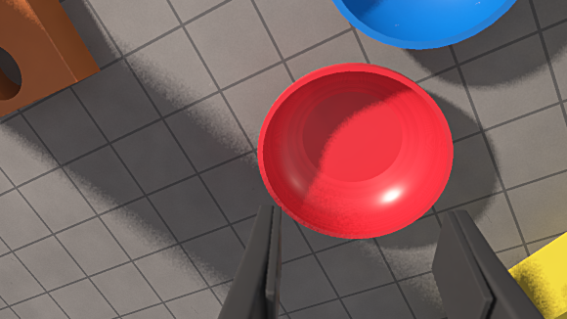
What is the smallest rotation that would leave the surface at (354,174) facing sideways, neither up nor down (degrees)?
90
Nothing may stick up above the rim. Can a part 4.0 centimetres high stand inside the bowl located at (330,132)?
nope
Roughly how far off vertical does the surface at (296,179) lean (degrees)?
48
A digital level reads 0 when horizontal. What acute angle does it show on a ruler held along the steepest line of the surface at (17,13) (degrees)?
0
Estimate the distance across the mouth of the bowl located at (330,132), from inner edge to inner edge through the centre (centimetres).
8.2
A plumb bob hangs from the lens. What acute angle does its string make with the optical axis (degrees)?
29
